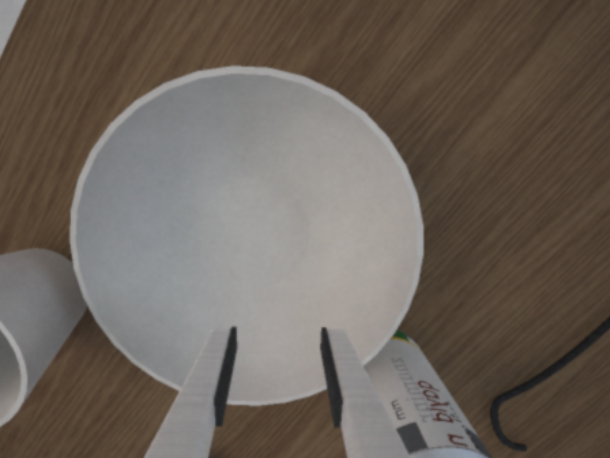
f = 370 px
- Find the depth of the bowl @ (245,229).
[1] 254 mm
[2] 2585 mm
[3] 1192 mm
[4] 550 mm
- 1
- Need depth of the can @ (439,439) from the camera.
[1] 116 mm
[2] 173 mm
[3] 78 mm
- 2
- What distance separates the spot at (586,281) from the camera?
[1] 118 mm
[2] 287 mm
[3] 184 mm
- 2
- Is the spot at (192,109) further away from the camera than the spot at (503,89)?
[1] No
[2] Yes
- 1
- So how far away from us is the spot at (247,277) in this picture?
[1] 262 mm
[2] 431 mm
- 1
